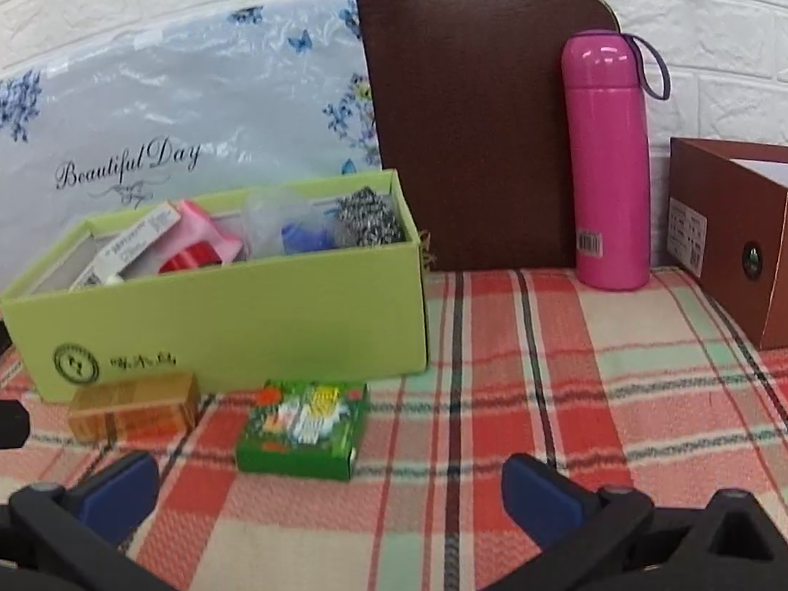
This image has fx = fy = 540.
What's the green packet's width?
2.4 in.
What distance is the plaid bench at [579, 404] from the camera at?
11.0 in.
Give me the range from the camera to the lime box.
12.3 in.
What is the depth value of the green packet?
10.8 in.
